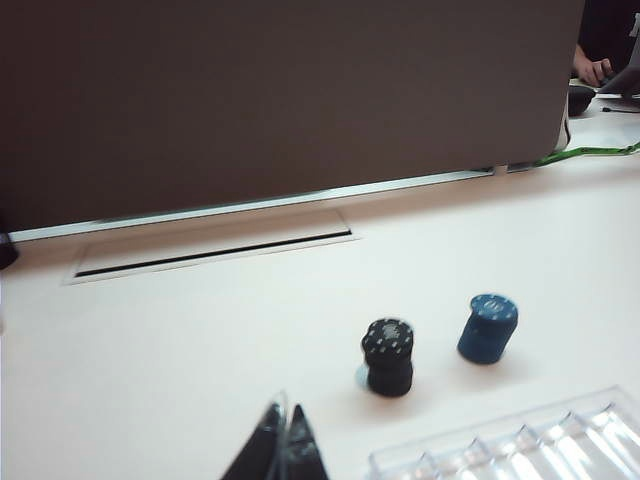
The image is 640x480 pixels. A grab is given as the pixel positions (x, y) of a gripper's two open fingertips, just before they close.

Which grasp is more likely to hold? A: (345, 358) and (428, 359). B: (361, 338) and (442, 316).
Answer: A

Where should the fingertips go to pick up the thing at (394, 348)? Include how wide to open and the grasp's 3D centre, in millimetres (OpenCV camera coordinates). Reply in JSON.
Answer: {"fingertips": [[350, 360], [425, 364]], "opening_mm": 63, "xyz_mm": [50, 103, 385]}

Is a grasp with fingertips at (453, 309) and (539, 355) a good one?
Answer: Yes

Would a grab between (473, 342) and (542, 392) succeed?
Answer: No

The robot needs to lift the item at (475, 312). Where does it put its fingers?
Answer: [[453, 326], [527, 341]]

